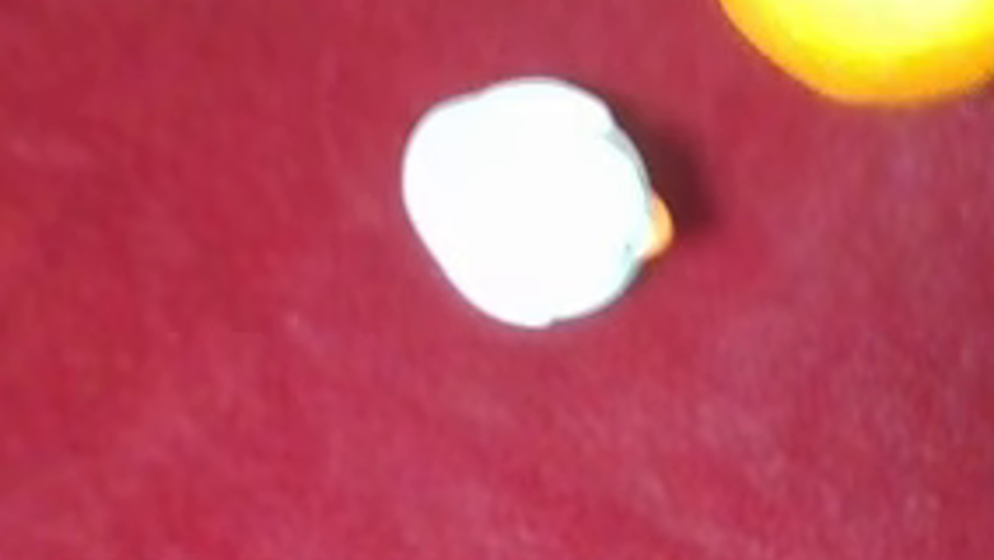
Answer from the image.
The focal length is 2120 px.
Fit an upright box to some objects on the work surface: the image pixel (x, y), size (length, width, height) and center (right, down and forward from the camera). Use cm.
- small white toy: [533, 204], [4.8, 4.2, 4.0], [0.6, -1.4, 41.9] cm

